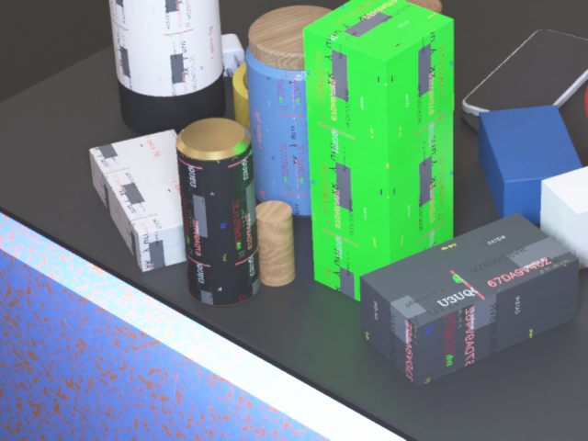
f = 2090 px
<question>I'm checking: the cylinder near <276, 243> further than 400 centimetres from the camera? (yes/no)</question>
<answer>no</answer>
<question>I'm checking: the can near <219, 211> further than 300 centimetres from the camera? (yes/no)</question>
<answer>no</answer>
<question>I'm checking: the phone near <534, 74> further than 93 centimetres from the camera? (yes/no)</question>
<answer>yes</answer>
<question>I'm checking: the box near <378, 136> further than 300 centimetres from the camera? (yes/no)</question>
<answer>no</answer>
